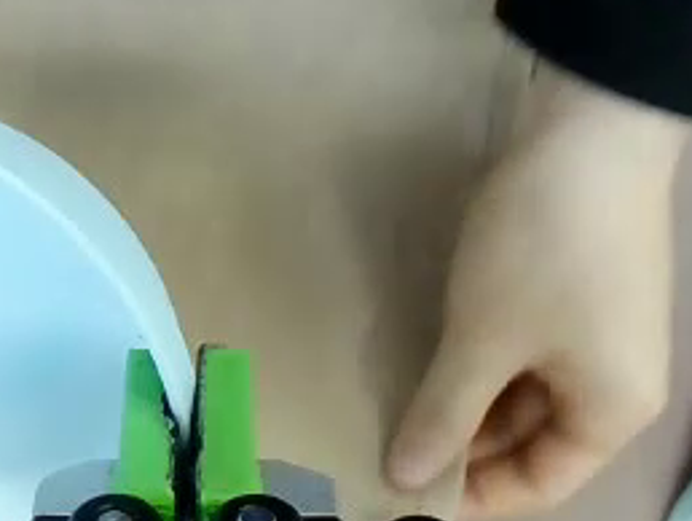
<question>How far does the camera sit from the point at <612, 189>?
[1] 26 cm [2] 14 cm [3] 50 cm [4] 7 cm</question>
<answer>[1] 26 cm</answer>
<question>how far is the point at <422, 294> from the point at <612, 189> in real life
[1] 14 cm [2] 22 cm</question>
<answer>[1] 14 cm</answer>
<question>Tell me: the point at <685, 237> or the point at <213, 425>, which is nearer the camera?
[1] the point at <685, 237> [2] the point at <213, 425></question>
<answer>[2] the point at <213, 425></answer>
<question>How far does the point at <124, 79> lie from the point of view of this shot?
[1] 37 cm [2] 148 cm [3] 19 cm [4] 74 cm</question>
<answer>[1] 37 cm</answer>
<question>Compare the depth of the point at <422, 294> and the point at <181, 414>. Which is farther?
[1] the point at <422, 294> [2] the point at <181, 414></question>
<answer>[1] the point at <422, 294></answer>
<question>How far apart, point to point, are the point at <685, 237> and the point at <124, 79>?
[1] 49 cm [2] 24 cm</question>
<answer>[2] 24 cm</answer>
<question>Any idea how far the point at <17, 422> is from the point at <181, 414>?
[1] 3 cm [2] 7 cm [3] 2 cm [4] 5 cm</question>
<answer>[4] 5 cm</answer>
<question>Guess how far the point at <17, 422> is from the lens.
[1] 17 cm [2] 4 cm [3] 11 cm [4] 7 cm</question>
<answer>[1] 17 cm</answer>
